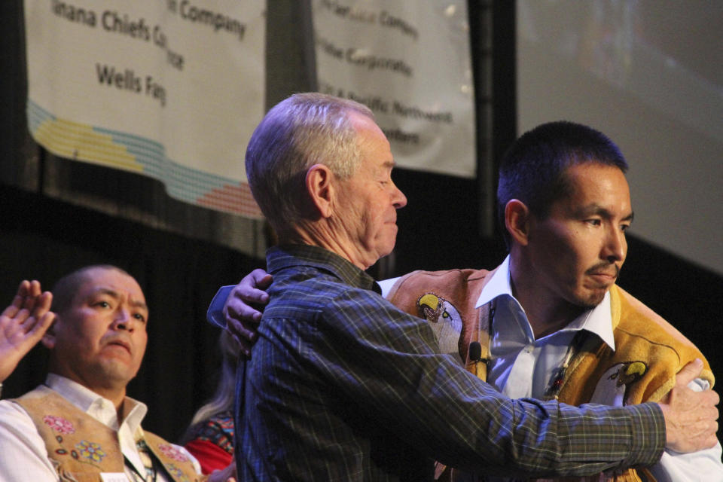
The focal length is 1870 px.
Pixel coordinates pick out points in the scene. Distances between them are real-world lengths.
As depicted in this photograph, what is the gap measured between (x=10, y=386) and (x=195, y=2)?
1.69 m

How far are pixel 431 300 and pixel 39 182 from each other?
9.12 feet

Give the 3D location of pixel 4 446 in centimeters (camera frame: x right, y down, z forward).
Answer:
(-103, 59, 539)

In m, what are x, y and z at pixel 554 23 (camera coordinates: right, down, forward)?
(1.06, -1.19, 10.27)

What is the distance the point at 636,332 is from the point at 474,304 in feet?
1.65

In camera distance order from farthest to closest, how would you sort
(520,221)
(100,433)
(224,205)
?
(224,205)
(100,433)
(520,221)

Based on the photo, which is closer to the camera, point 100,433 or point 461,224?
point 100,433

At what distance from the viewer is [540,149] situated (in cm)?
448

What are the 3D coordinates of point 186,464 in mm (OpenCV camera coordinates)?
(-610, 778, 6508)

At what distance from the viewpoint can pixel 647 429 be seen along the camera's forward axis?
11.0 feet

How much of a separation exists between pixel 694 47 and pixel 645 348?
631cm

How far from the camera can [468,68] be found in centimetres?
941

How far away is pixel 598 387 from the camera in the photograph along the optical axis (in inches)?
153

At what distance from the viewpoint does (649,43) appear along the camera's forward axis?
9.98 metres

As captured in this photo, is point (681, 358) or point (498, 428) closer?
point (498, 428)

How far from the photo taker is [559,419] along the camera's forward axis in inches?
127

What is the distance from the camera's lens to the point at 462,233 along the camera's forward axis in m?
10.4

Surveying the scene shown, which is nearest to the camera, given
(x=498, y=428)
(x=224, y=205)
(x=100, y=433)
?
(x=498, y=428)

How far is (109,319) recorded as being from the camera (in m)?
6.42

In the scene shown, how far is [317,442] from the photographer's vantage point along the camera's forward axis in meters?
3.19

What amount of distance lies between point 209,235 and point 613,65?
9.49ft

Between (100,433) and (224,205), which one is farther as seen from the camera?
(224,205)

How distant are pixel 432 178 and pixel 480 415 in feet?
23.8
